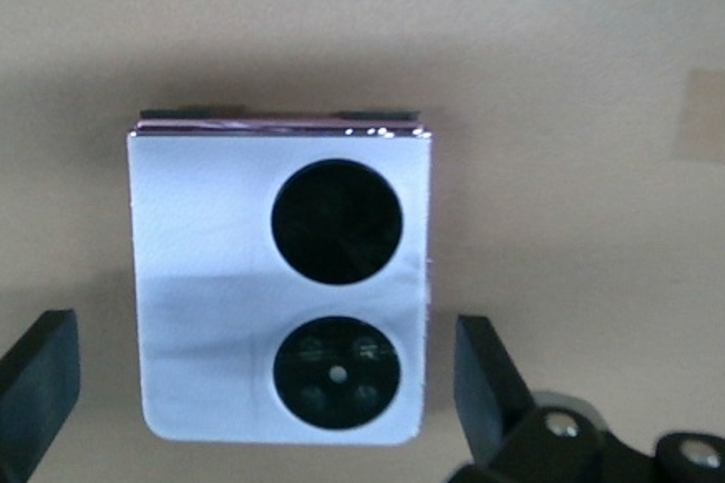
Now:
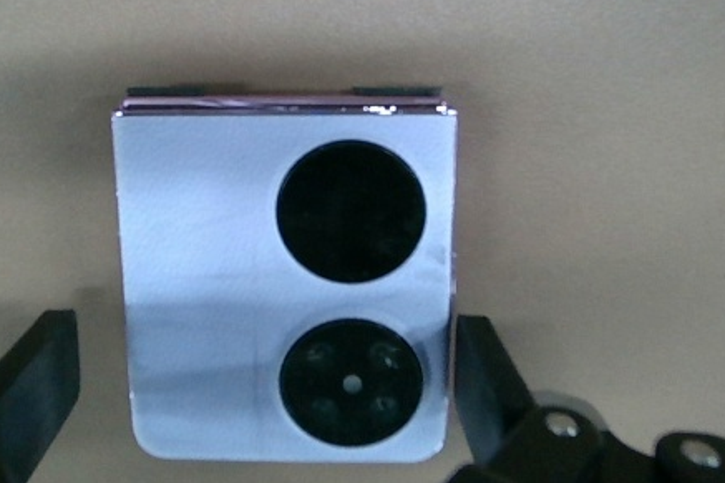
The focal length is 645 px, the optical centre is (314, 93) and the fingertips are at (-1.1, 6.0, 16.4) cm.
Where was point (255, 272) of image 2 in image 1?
[252, 274]
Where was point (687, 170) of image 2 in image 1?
[639, 186]
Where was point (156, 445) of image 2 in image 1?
[163, 427]
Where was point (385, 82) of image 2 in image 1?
[370, 106]
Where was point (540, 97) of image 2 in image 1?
[508, 120]
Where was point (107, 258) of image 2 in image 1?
[116, 257]
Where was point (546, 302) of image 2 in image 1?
[514, 300]
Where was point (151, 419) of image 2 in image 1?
[159, 403]
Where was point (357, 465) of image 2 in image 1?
[342, 447]
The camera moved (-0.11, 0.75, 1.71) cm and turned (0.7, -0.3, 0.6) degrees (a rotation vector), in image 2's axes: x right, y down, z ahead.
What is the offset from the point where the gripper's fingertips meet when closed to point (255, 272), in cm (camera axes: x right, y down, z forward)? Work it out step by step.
In image 1: (252, 274)
Lens distortion: small
Without the rotation = (252, 274) rotated by (-0.7, 0.3, -0.6) degrees = (257, 283)
Disparity in y = 283 - 272 = 11 px
Pixels from centre = 283 - 93 = 190 px
Depth = (focal length * move down - pixels from centre * move ahead) / disparity = (645 * 0.75 - 190 * 1.71) / 11 = (483.75 - 324.9) / 11 = 158.85 / 11 = 14.4 cm
Right of the camera = (x - centre x) * depth / focal length = (255 - 314) * 14.4 / 645 = -1.3 cm
Down from the camera = (y - centre y) * depth / focal length = (272 - 93) * 14.4 / 645 = 4.0 cm
Offset = (right, down, depth) - fingertips = (-1.3, 4.0, 14.4) - (-1.1, 6.0, 16.4) = (-0.2, -2.0, -2.0) cm
Is that point where the fingertips would close? no
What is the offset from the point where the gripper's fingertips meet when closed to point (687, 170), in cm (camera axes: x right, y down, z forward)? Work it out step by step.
In image 1: (639, 186)
Lens distortion: small
Without the rotation = (639, 186) rotated by (-0.7, 0.3, -0.6) degrees = (645, 191)
Disparity in x = 645 - 687 = -42 px
Pixels from centre = 645 - 314 = 331 px
Depth = (focal length * move right - pixels from centre * move ahead) / disparity = (645 * (-0.11) - 331 * 1.71) / (-42) = (-70.95 - 566.01) / (-42) = -636.96 / (-42) = 15.2 cm
Right of the camera = (x - centre x) * depth / focal length = (687 - 314) * 15.2 / 645 = 8.8 cm
Down from the camera = (y - centre y) * depth / focal length = (170 - 93) * 15.2 / 645 = 1.8 cm
Offset = (right, down, depth) - fingertips = (8.8, 1.8, 15.2) - (-1.1, 6.0, 16.4) = (9.9, -4.2, -1.2) cm
Is that point where the fingertips would close? no
